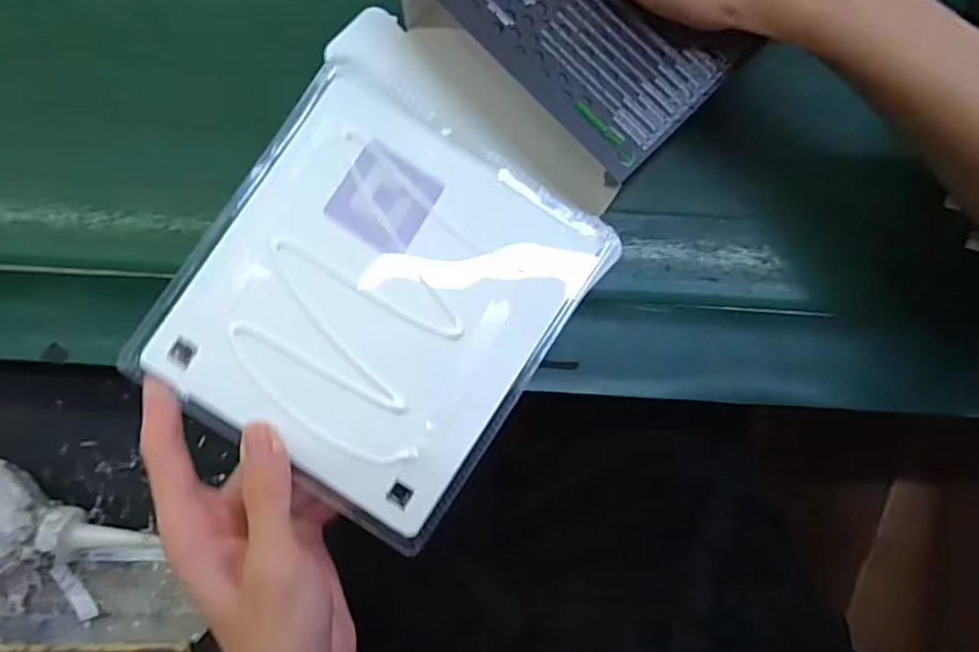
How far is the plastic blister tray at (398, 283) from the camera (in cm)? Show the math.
Edges: (385, 12), (137, 379)
Real size ~ 20.2 cm
Size in pixels = sqrt((385 - 137)**2 + (379 - 12)**2) = 443 px
Focal length ~ 620 px
Depth = focal length * real size / size in pixels = 620 * 20.2 / 443 = 28.3 cm
